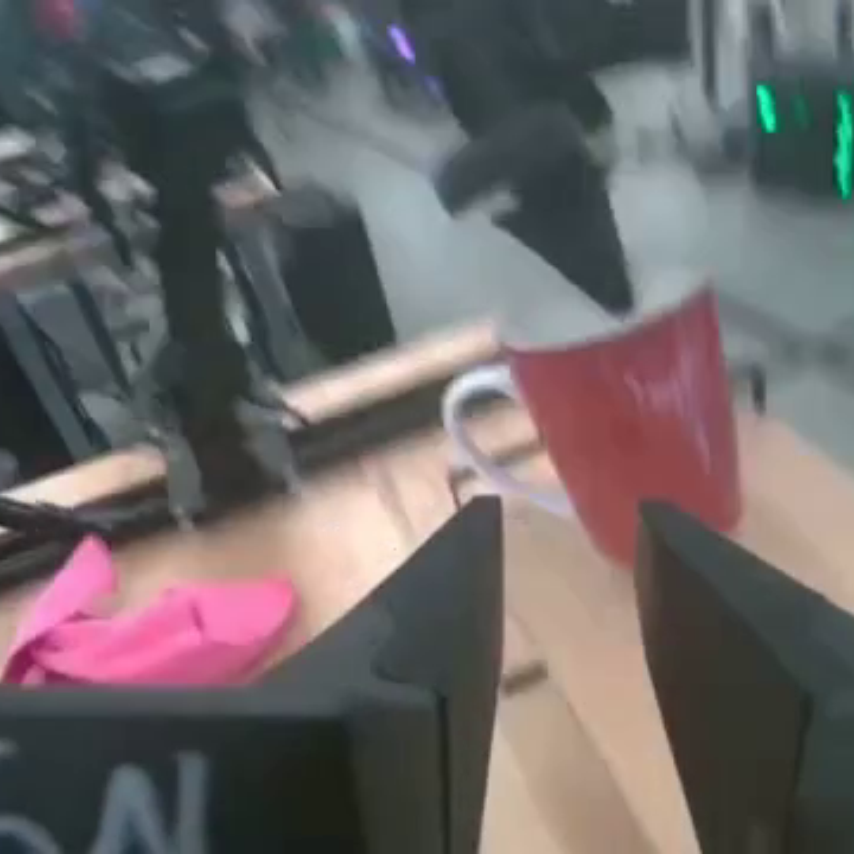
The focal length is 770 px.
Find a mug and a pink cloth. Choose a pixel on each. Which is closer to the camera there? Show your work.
Mug: at (615, 380), depth ≈ 31.6 cm
Pink cloth: at (198, 639), depth ≈ 55.3 cm
Compare the depths: 31.6 < 55.3
Answer: mug
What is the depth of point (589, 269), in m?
0.367
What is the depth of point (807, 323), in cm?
255.4
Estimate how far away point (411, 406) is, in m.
0.839
